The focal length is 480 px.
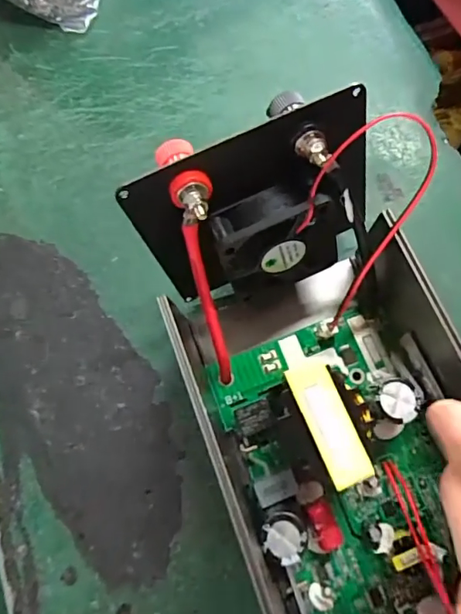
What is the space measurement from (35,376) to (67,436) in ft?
0.109

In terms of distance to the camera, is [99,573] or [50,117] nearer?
[99,573]

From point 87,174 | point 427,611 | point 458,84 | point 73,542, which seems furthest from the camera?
point 458,84

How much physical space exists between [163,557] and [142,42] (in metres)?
0.279

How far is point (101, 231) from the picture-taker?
0.855 feet

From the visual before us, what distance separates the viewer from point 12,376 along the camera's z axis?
0.248m

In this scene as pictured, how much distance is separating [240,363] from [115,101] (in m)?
0.170

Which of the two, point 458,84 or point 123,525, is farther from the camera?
point 458,84

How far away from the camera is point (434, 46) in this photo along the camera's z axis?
929 millimetres

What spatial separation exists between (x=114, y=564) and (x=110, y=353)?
0.300 feet

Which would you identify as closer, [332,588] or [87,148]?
[332,588]

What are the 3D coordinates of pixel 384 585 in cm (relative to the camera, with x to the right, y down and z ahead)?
(6.4, 11.2, 21.5)

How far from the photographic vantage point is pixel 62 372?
0.247 m

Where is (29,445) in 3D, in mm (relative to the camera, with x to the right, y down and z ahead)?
(-94, 61, 241)

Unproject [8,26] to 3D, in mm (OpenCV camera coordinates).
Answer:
(-139, -178, 285)

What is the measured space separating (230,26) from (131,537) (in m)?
0.284

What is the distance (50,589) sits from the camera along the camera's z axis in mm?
228

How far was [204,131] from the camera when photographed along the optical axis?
0.884 feet

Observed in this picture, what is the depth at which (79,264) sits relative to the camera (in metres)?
0.257

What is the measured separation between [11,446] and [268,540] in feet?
0.423

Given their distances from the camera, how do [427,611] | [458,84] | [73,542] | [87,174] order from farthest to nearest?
[458,84] > [87,174] > [73,542] > [427,611]

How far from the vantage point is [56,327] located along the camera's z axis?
0.824ft

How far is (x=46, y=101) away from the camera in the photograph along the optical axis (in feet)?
0.903
